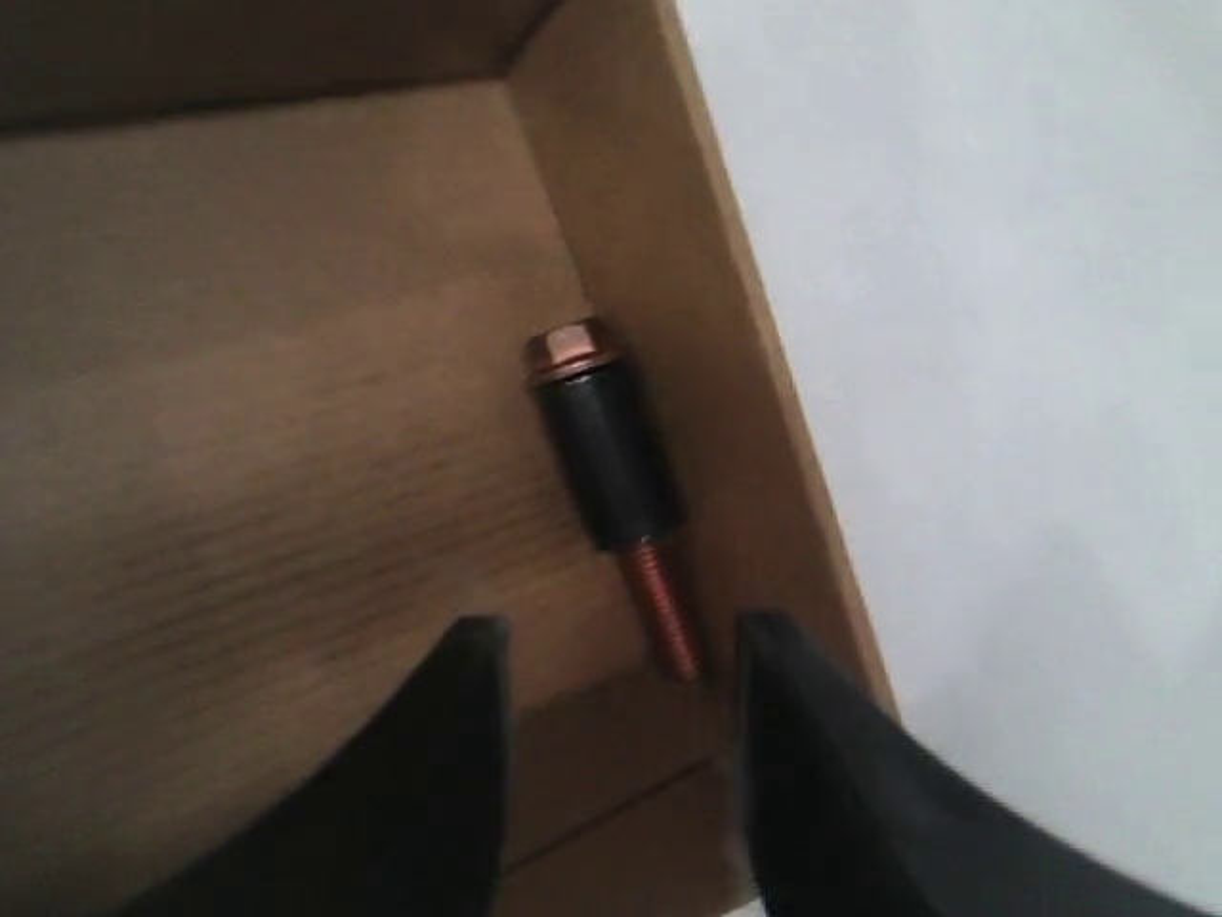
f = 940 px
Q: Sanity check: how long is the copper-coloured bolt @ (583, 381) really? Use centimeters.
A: 7.1 cm
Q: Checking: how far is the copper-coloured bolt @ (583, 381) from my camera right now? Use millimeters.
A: 168 mm
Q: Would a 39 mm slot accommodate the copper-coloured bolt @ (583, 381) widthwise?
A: Yes
